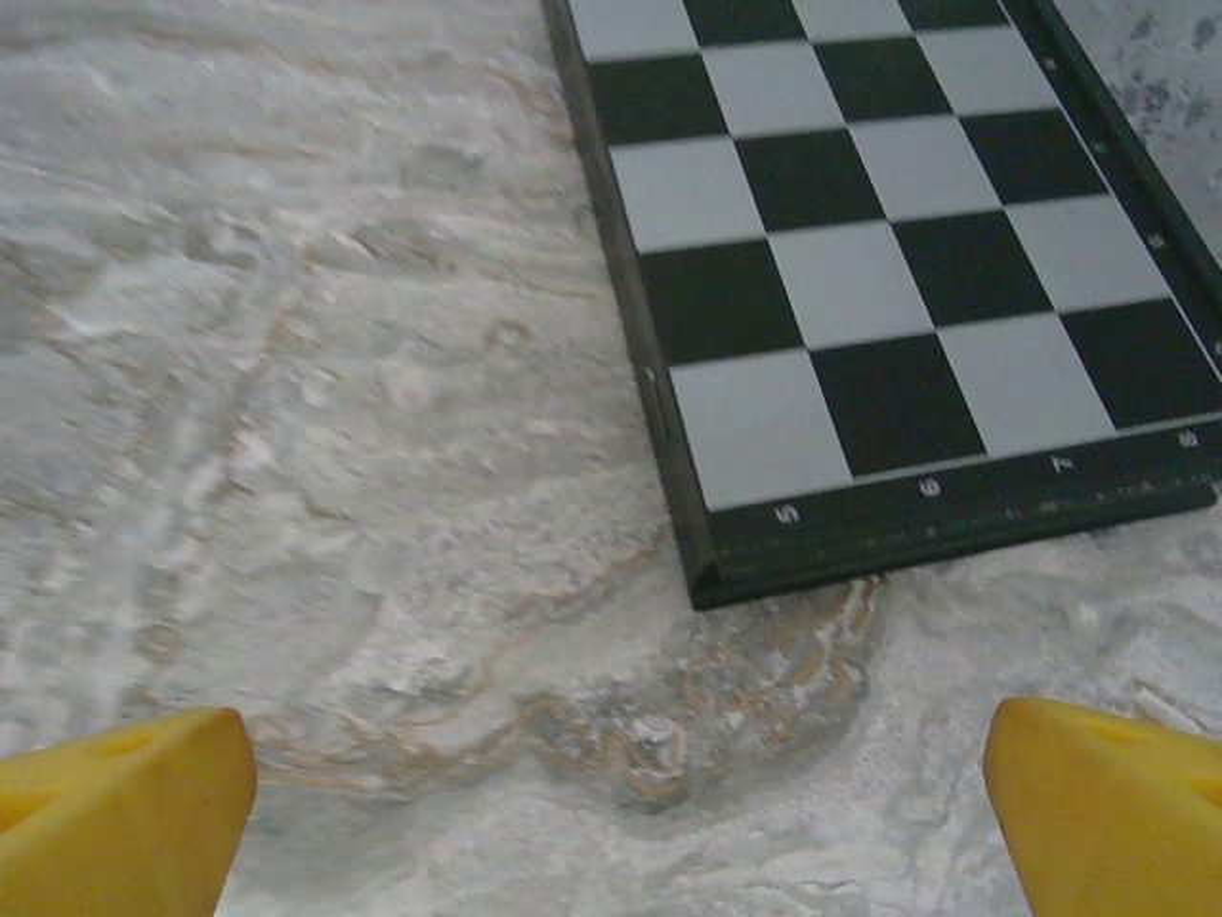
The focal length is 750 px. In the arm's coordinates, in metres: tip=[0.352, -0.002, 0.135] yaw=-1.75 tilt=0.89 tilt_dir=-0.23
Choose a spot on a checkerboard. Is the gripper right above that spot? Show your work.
Checkerboard: at (919, 287)
Spot straight below the gripper: (595, 782)
Offset right in the picture ≈ 0.095 m
Offset up in the picture ≈ 0.131 m
Picture right, in the arm's axes = (cos(yaw), sin(yaw)) = (cos(-1.75), sin(-1.75)) = (-0.178, -0.984)
Picture up, in the arm's axes = (-sin(yaw), cos(yaw)) = (0.984, -0.178)
Move = offset right · picture right + offset up · picture up = 0.095 · (-0.178, -0.984) + 0.131 · (0.984, -0.178) = (0.112, -0.117) m
New position = tip + move = (0.352, -0.002) + (0.112, -0.117) = (0.464, -0.119) m
Length of the move = √(0.112² + (-0.117)²) = 0.162 m
Lined up (within 0.02 m)? 0.162 ≥ 0.02, so no
